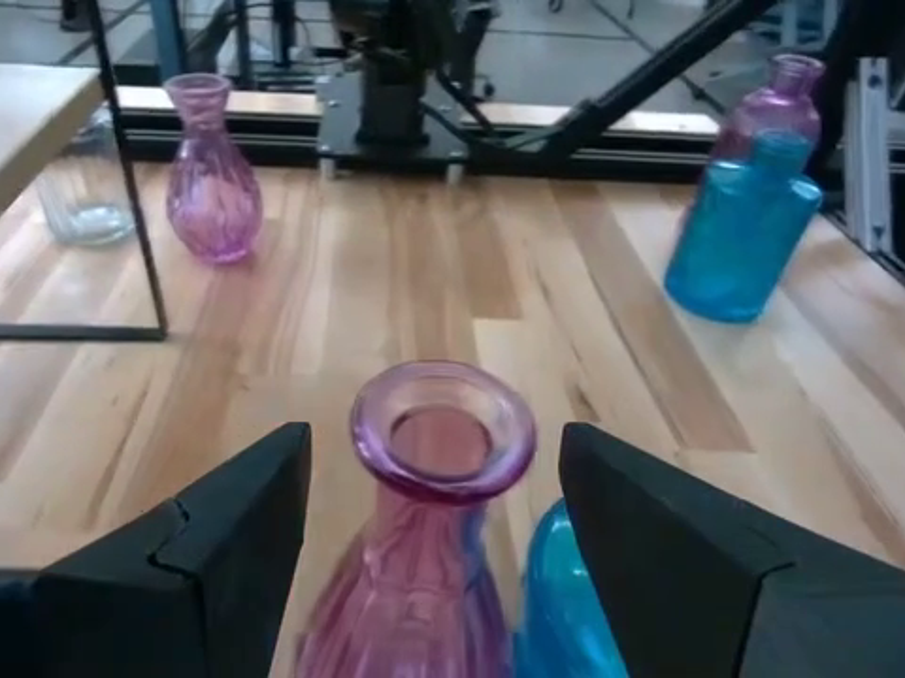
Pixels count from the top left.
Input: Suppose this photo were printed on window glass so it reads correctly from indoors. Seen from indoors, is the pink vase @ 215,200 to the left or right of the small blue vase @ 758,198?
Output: left
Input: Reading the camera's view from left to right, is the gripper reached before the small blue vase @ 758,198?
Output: yes
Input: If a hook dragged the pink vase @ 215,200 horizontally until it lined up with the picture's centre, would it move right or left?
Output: right
